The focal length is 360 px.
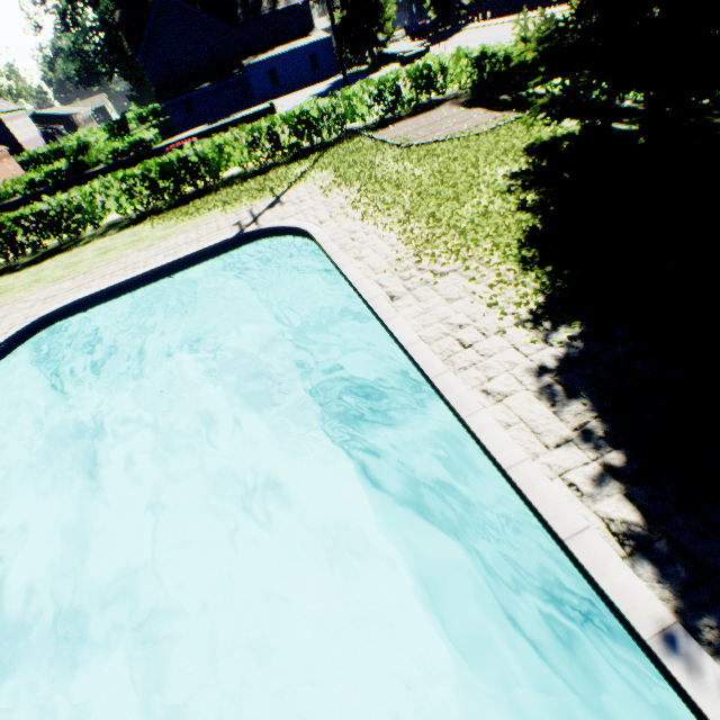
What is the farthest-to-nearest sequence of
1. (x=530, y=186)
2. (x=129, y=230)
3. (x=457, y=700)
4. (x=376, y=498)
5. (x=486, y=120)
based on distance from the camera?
(x=129, y=230) → (x=486, y=120) → (x=530, y=186) → (x=376, y=498) → (x=457, y=700)

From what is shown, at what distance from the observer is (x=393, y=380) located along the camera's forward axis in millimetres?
8547

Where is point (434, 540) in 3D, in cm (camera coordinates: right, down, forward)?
(125, 302, 603)

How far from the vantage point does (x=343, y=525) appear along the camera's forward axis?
21.8 ft

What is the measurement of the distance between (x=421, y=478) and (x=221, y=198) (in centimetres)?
1439

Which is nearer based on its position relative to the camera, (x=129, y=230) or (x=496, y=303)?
(x=496, y=303)

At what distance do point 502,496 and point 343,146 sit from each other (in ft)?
55.4

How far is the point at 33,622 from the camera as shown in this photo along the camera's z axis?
6871 mm

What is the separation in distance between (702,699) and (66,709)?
8.25 meters

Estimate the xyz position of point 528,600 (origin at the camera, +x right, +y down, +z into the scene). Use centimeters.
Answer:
(238, 340, 510)

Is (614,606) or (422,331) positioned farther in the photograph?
(422,331)

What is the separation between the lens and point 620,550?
3.28 meters

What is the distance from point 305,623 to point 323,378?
5.64 m

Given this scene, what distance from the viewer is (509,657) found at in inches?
185

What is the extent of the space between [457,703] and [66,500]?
32.2 ft

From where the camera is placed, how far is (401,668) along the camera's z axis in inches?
193

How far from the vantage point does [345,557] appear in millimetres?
6211

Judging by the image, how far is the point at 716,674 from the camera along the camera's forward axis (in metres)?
2.59

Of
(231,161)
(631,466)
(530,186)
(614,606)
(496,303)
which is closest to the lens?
(614,606)

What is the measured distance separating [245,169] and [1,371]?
12843 mm

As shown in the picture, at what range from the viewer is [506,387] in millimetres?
4859

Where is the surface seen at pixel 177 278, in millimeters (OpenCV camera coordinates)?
(-6018, -2685, 11852)

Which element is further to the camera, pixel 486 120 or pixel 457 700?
pixel 486 120
